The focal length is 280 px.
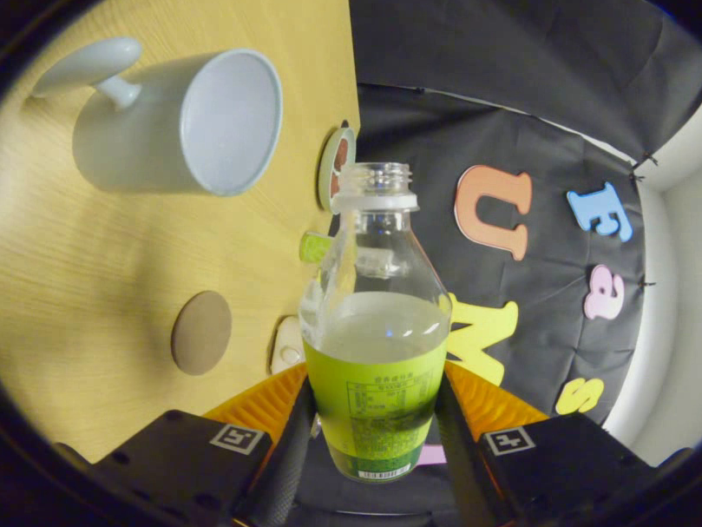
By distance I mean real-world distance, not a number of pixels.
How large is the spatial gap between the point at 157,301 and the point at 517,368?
0.919 meters

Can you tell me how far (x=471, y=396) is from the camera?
98mm

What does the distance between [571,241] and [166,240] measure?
1.056m

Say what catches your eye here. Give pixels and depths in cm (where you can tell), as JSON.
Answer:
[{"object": "round brown coaster", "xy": [201, 332]}, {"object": "table", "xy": [102, 281]}, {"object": "white cup", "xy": [180, 125]}, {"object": "bottle", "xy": [377, 325], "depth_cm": 9.5}]

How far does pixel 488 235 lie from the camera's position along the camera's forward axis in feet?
2.471

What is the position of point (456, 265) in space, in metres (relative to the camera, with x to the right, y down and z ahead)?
(0.297, 0.007, 0.750)

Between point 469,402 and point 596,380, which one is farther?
point 596,380

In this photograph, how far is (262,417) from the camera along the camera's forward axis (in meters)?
0.088

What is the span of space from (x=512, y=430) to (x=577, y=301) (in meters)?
0.973

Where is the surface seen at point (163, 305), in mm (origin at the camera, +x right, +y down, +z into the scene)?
(-165, 43, 201)

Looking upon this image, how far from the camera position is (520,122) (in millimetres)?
761

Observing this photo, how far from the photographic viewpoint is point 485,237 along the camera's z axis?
0.753m

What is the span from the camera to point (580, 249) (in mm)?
731

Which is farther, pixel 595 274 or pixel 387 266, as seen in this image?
pixel 595 274

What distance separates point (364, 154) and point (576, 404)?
130.8 centimetres

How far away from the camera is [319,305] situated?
0.104 metres

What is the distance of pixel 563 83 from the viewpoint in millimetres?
533
